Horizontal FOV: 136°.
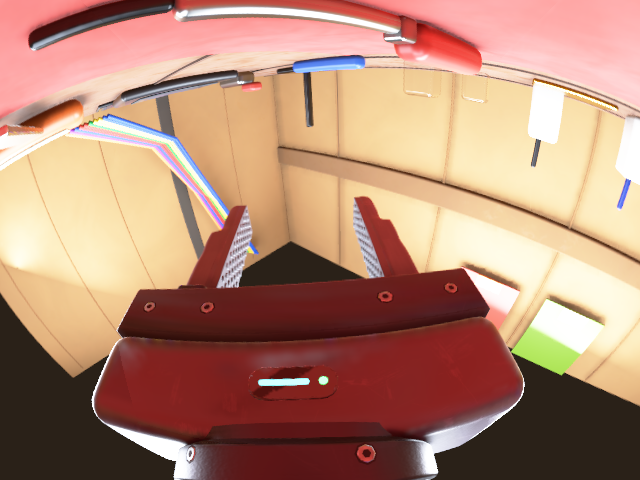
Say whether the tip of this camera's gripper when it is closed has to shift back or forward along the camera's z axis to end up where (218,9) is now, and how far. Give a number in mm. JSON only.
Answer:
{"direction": "back", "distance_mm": 121}

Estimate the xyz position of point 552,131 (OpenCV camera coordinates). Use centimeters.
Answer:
(37.1, -17.3, 29.1)

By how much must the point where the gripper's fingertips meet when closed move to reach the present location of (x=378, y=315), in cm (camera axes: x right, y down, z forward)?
(2.7, 3.5, -9.6)

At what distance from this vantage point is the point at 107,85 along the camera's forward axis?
7.35 inches

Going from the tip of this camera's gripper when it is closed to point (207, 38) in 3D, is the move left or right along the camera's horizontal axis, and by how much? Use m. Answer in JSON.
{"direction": "left", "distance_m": 0.039}

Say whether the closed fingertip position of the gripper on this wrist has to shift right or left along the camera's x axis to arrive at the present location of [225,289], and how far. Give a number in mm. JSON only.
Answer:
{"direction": "left", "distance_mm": 17}

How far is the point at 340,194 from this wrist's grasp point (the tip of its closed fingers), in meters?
1.21

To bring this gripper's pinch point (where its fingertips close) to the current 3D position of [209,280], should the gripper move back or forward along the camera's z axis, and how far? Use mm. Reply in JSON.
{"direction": "back", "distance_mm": 64}

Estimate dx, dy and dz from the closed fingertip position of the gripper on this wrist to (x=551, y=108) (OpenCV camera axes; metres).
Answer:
(0.375, -0.191, 0.112)

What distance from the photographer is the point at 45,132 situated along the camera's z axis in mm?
150

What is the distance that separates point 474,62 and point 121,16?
0.493 ft

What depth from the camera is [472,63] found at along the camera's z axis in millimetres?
103

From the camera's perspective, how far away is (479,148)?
788mm

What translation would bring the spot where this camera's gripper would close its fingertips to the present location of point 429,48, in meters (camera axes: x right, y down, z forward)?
(0.054, -0.060, -0.082)

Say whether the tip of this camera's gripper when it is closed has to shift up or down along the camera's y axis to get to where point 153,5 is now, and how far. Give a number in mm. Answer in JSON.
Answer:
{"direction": "up", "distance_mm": 34}

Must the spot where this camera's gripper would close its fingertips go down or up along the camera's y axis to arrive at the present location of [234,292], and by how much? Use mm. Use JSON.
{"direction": "down", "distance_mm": 31}

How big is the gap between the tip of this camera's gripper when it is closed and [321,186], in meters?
1.28

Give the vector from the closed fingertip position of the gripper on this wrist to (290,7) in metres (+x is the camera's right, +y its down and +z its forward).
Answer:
(0.004, -0.044, -0.112)
